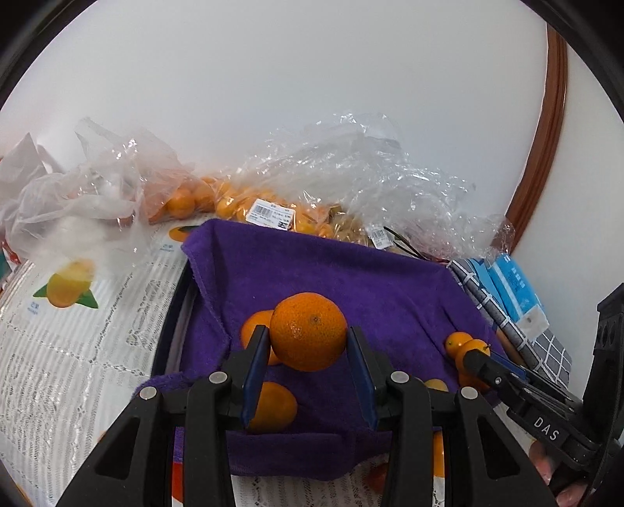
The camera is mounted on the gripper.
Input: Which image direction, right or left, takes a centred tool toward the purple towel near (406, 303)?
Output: right
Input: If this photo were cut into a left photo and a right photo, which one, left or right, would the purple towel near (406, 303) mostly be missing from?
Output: left
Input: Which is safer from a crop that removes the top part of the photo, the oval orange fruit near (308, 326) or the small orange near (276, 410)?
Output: the small orange
